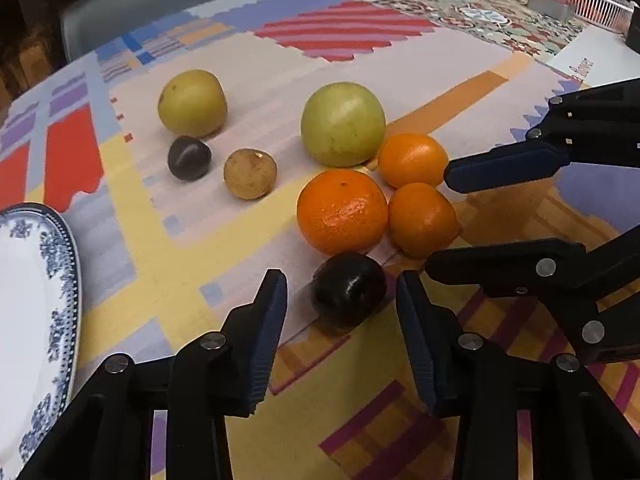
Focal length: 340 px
Is a finger opening of 14mm too small for the small brown fruit seen at (249, 169)?
1) No 2) Yes
Answer:
2
Considering the location of the tangerine seen at (343, 205), what displacement along the camera's left/right, up/down and forward/back would the small brown fruit seen at (249, 169) need to reach it?
1) 47mm right, then 17mm down, then 31mm back 2) 47mm left, then 17mm down, then 31mm back
Answer:
1
